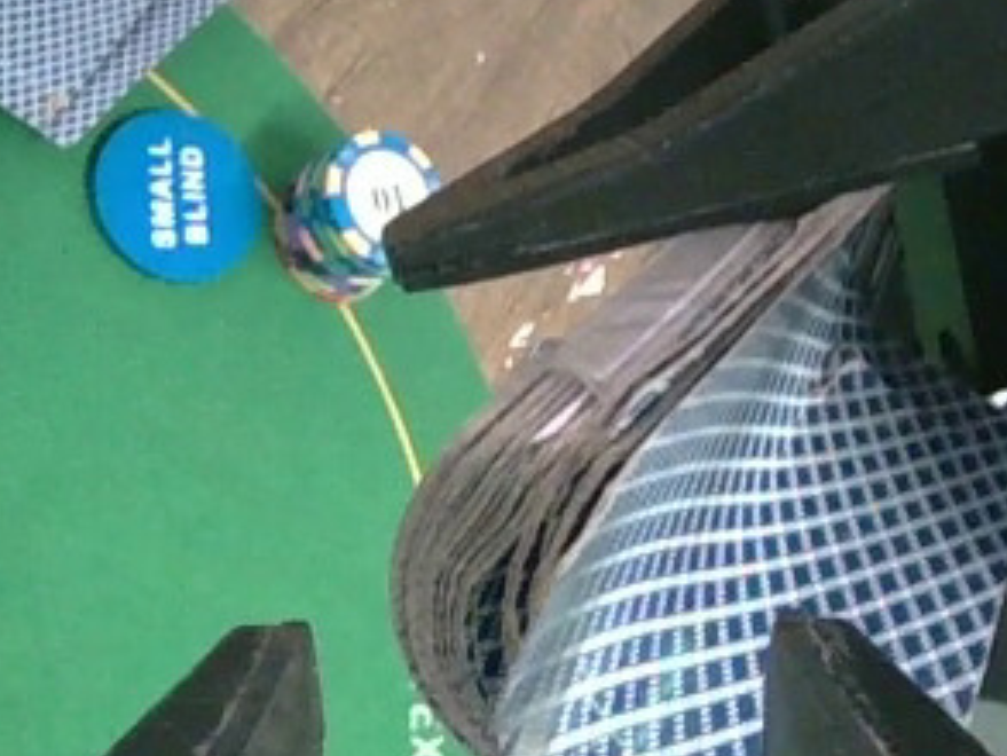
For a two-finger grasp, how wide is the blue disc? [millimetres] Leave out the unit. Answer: 49
